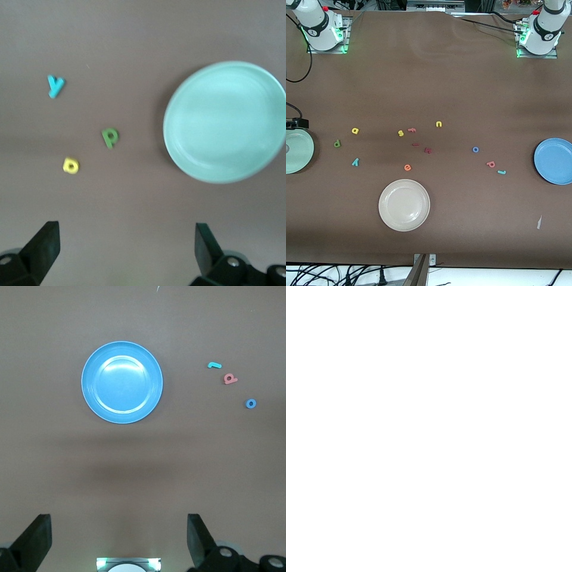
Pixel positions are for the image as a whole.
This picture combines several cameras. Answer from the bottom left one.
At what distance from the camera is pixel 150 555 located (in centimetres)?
68.9

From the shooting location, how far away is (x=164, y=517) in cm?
66.6

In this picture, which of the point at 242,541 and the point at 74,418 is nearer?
the point at 74,418

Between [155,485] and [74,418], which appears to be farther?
[155,485]

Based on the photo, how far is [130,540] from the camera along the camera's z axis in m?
0.675

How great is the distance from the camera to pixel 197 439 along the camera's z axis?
0.626m

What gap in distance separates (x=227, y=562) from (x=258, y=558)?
773 mm

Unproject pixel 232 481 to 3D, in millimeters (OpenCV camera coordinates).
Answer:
(251, 149, 656)

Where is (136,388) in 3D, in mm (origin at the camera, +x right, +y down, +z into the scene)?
(-18, -103, 584)

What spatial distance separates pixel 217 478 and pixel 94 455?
348 millimetres

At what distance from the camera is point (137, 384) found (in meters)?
0.582

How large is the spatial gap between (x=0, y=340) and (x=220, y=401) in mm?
569

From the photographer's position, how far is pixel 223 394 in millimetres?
606

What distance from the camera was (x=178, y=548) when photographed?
2.263ft

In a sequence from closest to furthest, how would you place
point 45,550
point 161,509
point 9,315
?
point 45,550 → point 9,315 → point 161,509

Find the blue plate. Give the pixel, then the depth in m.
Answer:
(122, 382), 0.579 m

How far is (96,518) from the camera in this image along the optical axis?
0.655 meters

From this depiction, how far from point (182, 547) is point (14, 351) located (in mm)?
711
